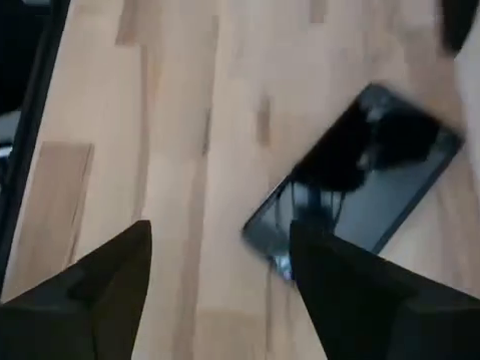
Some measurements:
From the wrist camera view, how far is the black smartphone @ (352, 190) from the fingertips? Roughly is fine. 6 inches
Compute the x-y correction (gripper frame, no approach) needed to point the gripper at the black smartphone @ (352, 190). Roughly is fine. 4 inches right / 1 inch down
